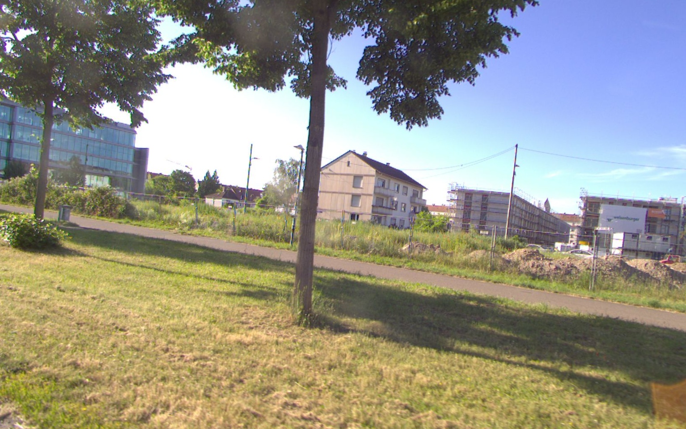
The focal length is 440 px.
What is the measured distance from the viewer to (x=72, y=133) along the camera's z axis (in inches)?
593

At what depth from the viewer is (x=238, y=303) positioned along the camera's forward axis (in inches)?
313

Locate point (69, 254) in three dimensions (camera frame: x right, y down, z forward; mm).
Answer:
(-7546, 1086, 12851)

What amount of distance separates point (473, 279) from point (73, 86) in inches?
536

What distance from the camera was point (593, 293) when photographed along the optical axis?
44.5ft

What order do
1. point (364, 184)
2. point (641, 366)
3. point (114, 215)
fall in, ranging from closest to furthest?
point (641, 366) < point (114, 215) < point (364, 184)

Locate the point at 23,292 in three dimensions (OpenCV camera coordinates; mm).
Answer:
(-4816, 1154, 7053)

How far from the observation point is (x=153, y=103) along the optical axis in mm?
13064

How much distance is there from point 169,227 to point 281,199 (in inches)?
1896

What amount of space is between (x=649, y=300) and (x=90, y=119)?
17843 mm

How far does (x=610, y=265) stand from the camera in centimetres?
1689

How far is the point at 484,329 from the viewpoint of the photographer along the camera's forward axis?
289 inches

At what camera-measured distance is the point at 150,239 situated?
20.5 m

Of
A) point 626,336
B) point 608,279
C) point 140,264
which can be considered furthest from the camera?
point 608,279

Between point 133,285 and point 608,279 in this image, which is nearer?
point 133,285

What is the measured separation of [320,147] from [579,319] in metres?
6.39

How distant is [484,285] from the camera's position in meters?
13.9

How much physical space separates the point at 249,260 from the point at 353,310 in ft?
23.8

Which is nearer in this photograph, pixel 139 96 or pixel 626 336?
pixel 626 336

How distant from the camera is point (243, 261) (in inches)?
554

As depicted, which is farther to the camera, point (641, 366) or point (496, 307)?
point (496, 307)

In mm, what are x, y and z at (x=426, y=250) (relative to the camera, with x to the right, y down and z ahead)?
(3994, 1624, 20576)

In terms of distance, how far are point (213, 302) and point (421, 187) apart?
72.5m
